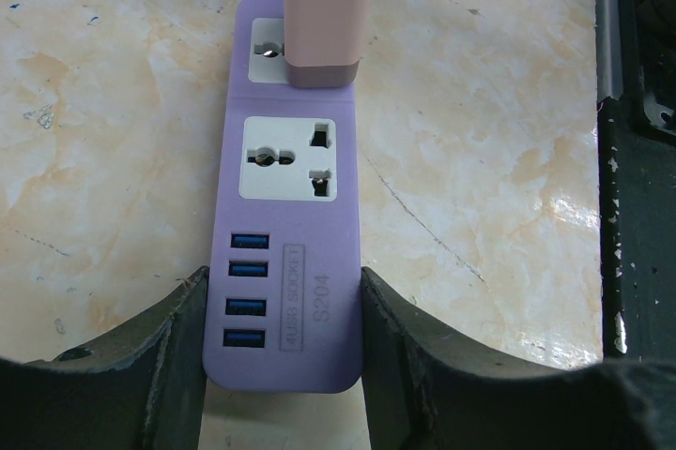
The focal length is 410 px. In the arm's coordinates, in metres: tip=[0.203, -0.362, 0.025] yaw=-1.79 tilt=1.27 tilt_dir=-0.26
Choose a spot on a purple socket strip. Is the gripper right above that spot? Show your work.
Purple socket strip: at (282, 333)
Going straight down, the gripper lands at: (284, 277)
Error right in the image: about -0.004 m
Error up in the image: about -0.022 m
Image right, in the arm's axes = (cos(yaw), sin(yaw)) = (cos(-1.79), sin(-1.79)) = (-0.217, -0.976)
Image up, in the arm's axes = (-sin(yaw), cos(yaw)) = (0.976, -0.217)
Move = error right * image right + error up * image up = -0.004 * (-0.217, -0.976) + (-0.022) * (0.976, -0.217) = (-0.021, 0.009) m
Goal = tip + move = (0.203, -0.362) + (-0.021, 0.009) = (0.182, -0.353) m
Length of the move = sqrt((-0.021)^2 + 0.009^2) = 0.023 m
Lined up (within 0.02 m)? 0.023 >= 0.02, so no
